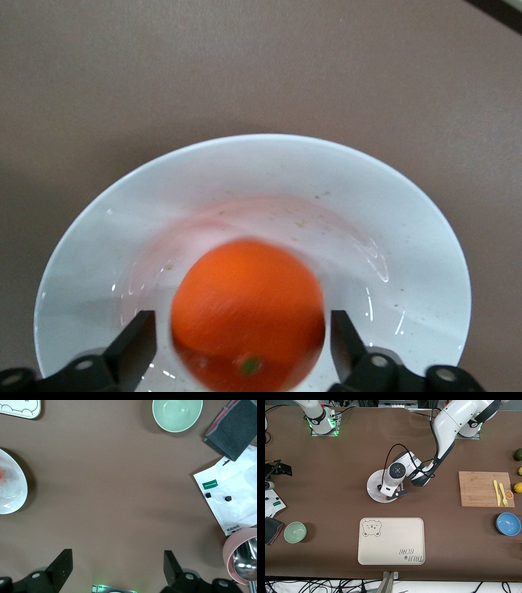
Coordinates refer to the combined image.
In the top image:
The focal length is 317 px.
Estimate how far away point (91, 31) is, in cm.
14.2
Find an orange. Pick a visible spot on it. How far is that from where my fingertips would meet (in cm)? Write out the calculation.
Where the fingertips would meet: pixel (243, 319), depth ≈ 16.4 cm
Orange: pixel (245, 307), depth ≈ 12.9 cm
Ahead = object depth - fingertip depth = 12.9 - 16.4 = -3.5 cm
Right of the fingertips ≈ 0.3 cm
Down from the fingertips ≈ -1.8 cm
Total distance = √(ahead² + right² + down²) = √((-3.5)² + 0.3² + (-1.8)²) = 3.9 cm
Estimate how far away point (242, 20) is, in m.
0.15
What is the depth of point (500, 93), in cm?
16.7
